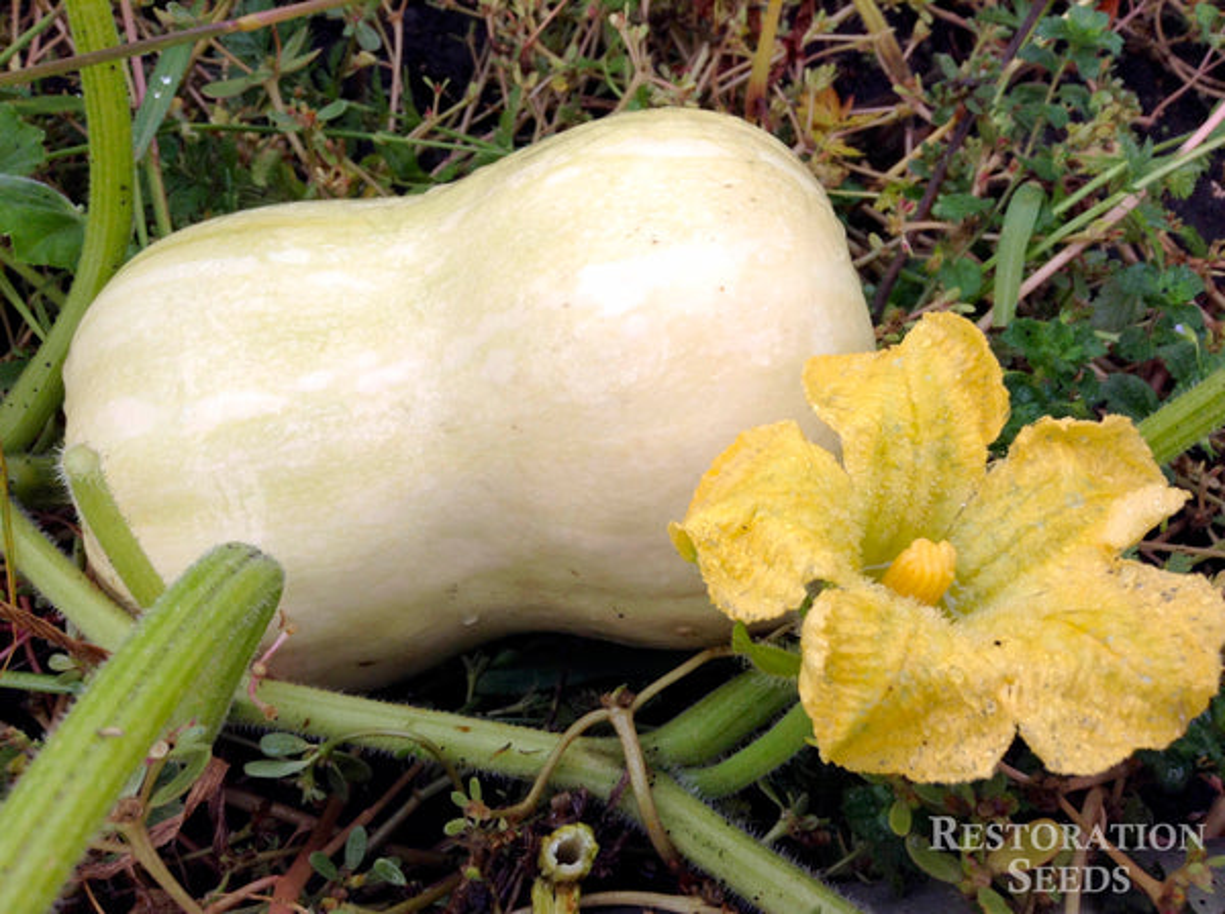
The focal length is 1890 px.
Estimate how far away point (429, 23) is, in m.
0.72
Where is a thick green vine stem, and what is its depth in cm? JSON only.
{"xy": [111, 525], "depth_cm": 50.6}
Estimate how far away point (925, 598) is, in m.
0.47
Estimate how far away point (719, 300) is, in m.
0.51
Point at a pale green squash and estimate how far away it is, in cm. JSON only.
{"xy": [470, 386], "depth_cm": 53.7}
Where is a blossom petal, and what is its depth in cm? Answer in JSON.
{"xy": [911, 427], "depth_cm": 48.3}
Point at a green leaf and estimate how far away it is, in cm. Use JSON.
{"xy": [1015, 249], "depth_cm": 60.9}
